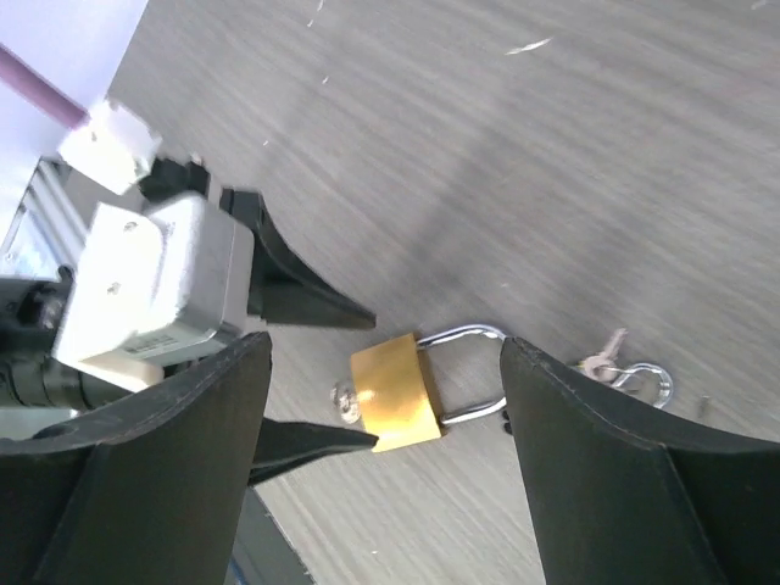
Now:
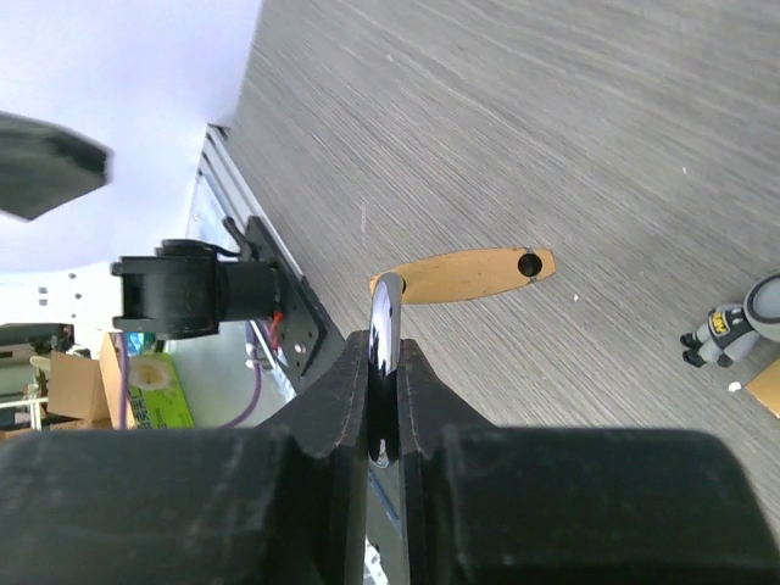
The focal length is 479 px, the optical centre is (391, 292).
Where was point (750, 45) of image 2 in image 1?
[543, 205]
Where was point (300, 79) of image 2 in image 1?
[165, 139]
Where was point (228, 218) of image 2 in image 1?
[64, 268]
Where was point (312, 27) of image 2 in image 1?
[184, 93]
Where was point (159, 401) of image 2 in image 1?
out of view
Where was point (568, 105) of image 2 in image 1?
[421, 219]
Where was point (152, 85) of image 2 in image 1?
out of view
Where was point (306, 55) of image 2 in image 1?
[175, 118]
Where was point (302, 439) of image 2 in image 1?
on the gripper
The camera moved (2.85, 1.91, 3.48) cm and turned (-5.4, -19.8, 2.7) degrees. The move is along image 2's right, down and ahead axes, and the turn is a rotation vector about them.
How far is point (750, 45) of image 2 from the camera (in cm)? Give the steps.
Match in image 1: (543, 205)
Lens distortion: small
With the camera's turn undone = (543, 205) rotated by (5.4, 19.8, -2.7) degrees = (758, 121)
Parallax in y = 121 − 45 = 76 px
Pixels from centre = 121 − 292 = -171 px
Depth = (focal length × move down − pixels from centre × move ahead) ÷ parallax = (479 × 1.91 − (-171) × 3.48) ÷ 76 = (914.89 − (-595.08)) ÷ 76 = 1509.97 ÷ 76 = 19.9 cm
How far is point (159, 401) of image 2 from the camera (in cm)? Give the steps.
Match in image 1: out of view, so can't triangulate
Depth by eye ≈ 76.1 cm
